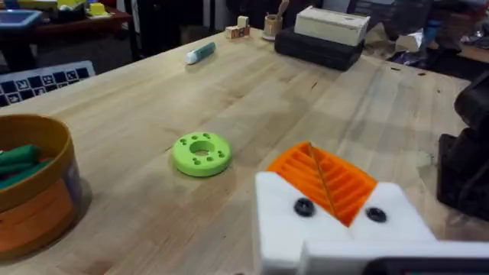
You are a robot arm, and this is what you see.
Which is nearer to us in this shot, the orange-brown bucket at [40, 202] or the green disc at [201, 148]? The orange-brown bucket is nearer the lens.
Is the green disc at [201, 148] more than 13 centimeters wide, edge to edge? No
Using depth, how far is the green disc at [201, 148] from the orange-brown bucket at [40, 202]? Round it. It comes to 9 inches.
